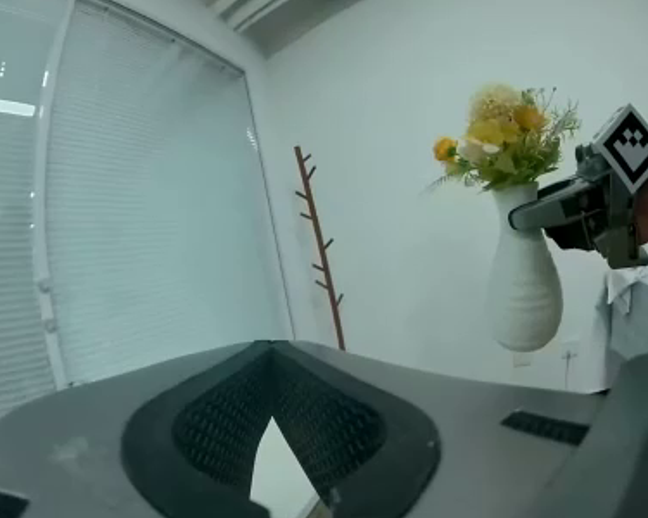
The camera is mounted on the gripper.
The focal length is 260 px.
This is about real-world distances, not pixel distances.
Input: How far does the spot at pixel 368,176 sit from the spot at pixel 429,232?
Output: 407mm
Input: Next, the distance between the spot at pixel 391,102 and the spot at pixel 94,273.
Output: 1495mm
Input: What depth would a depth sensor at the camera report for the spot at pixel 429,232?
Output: 1255mm
